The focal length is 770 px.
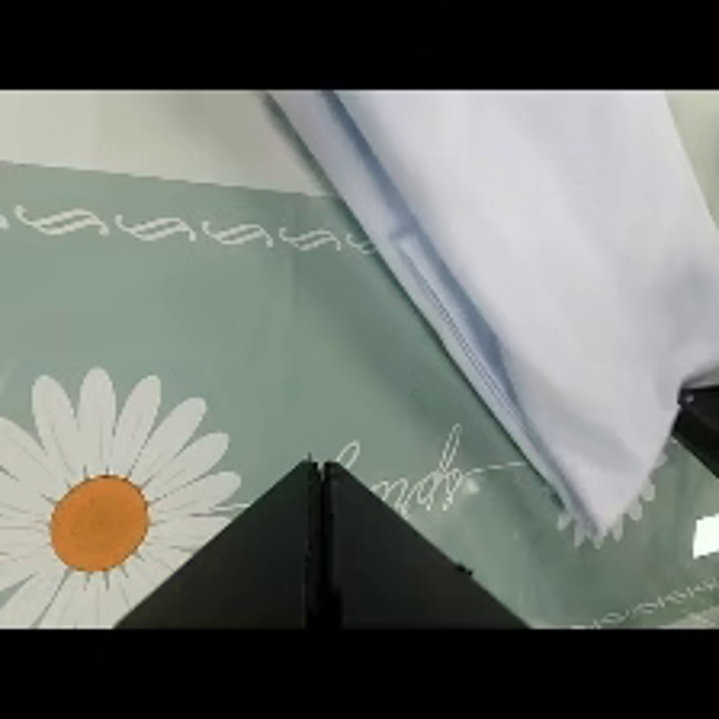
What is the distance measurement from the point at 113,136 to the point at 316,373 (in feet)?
0.420

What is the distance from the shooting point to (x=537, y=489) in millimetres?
434

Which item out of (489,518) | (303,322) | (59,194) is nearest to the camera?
(59,194)

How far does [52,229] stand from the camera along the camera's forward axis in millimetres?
269

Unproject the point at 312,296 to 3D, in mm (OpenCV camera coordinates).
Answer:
(-10, -33, 334)

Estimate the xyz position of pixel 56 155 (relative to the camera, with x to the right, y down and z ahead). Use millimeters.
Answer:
(-96, -75, 266)

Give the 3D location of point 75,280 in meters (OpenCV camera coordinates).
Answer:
(-0.093, -0.033, 0.276)

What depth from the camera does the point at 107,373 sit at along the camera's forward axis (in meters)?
0.287

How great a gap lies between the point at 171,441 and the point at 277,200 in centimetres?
10.7

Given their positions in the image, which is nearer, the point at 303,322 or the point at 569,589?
the point at 303,322

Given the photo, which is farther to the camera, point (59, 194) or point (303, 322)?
point (303, 322)

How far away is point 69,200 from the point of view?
27.1 centimetres

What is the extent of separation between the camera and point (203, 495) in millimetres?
317

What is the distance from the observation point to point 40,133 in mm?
262

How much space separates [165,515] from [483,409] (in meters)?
0.176

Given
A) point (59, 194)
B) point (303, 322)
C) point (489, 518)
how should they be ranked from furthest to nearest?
point (489, 518) > point (303, 322) > point (59, 194)

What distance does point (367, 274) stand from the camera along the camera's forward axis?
34.8cm

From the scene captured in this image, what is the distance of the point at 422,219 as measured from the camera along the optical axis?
338 millimetres

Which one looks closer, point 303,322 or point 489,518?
point 303,322

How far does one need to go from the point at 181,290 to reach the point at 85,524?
0.096 meters

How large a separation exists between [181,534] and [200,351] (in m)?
0.075

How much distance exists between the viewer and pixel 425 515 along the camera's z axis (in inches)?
15.25
